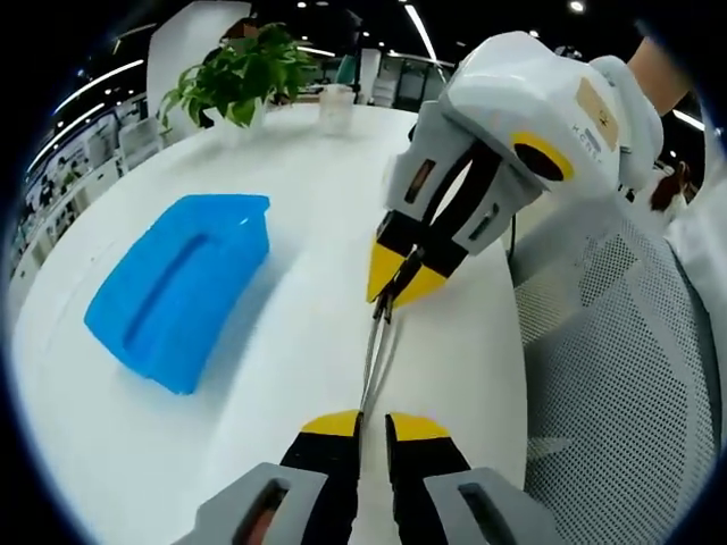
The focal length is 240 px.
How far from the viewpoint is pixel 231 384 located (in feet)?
0.430

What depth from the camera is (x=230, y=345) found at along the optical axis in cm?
14.8

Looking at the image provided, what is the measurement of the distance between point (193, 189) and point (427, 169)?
404mm

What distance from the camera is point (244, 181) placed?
0.309 metres

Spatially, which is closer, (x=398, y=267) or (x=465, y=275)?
(x=398, y=267)

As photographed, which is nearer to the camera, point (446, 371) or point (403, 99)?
point (446, 371)

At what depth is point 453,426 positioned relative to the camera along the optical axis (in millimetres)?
134

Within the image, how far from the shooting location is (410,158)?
10.7 centimetres

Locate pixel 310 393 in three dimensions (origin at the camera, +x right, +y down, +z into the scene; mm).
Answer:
(-42, 62, 138)

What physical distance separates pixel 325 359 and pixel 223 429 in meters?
0.087

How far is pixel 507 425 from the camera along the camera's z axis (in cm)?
13.5

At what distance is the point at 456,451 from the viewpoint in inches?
2.67

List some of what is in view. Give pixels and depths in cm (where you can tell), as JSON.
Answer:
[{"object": "tweezers", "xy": [377, 348], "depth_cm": 16.6}, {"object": "mesh chair", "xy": [603, 375]}]

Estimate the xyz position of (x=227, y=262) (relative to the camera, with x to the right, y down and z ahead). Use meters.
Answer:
(-0.108, -0.023, 0.148)

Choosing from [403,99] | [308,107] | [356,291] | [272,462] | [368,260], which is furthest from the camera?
[403,99]

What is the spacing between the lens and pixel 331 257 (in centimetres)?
21.7

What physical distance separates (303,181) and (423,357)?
298 mm

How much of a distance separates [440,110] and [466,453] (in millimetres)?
195
